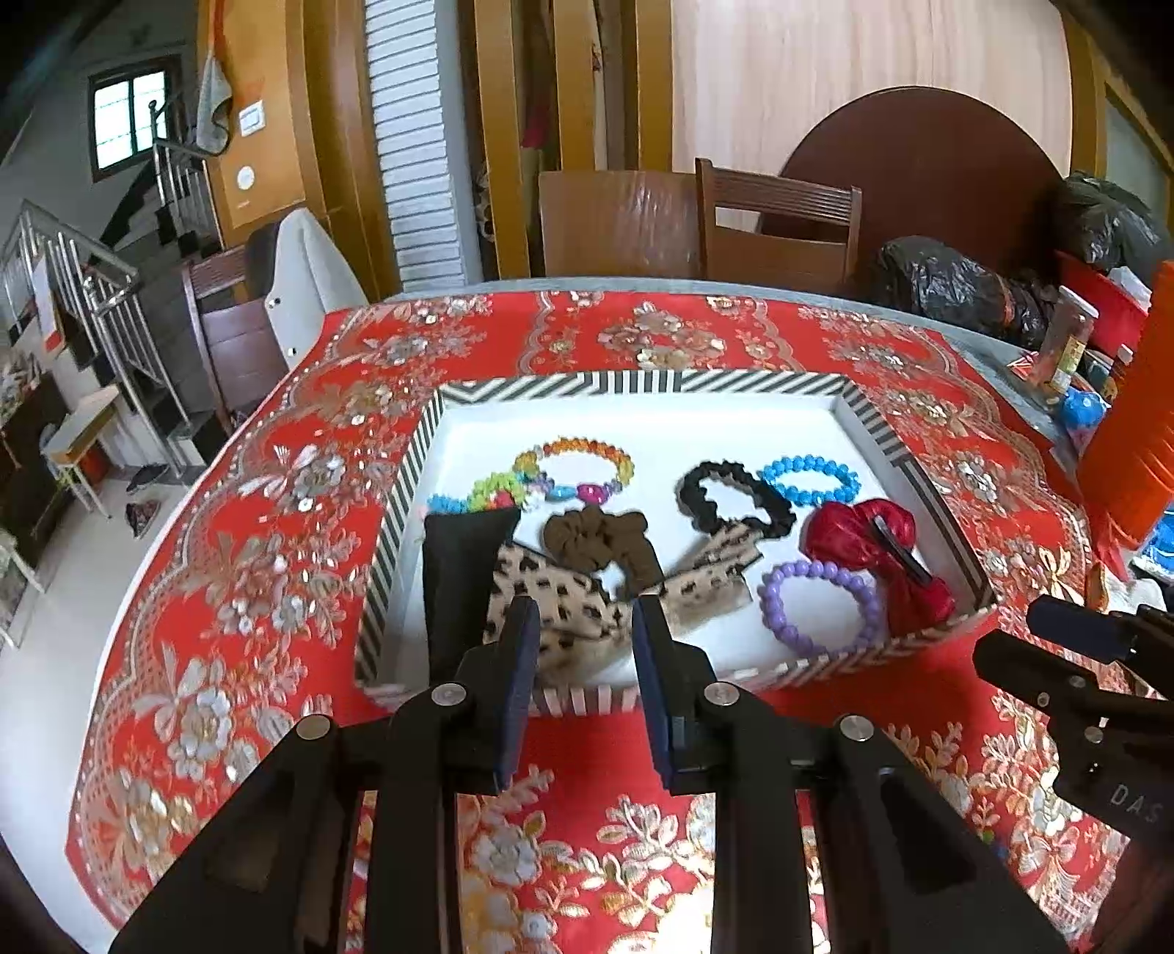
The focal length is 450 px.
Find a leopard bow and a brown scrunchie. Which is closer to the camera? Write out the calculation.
Leopard bow: pixel (580, 595), depth ≈ 18.5 cm
Brown scrunchie: pixel (602, 540), depth ≈ 23.0 cm
Comparison: 18.5 < 23.0
Closer: leopard bow
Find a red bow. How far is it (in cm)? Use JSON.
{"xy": [881, 562], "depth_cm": 22.2}
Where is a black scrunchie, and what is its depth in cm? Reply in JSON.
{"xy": [727, 496], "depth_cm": 27.7}
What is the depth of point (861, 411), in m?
0.305
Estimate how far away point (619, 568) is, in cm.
23.7
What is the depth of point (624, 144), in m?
0.827
